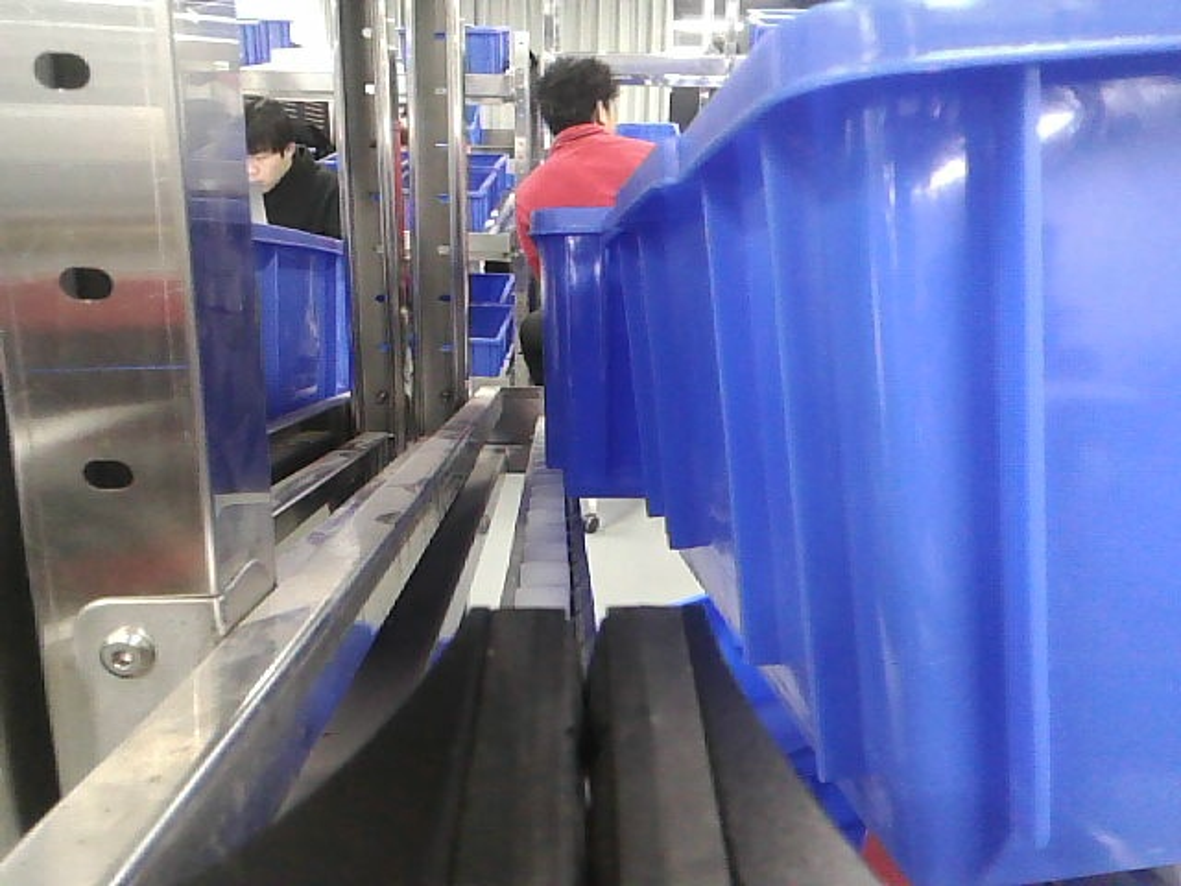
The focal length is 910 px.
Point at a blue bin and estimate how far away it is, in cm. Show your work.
Location: (301, 275)
Endpoints: (298, 231), (311, 403)
Size in the image = sqrt((311 - 298)^2 + (403 - 231)^2) = 172 px
Physical size: about 16.2 cm
Depth = focal length * physical size / size in the image = 910 * 16.2 / 172 = 85.7 cm
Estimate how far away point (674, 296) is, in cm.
33.2
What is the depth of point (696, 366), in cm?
32.1
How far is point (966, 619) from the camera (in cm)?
18.0
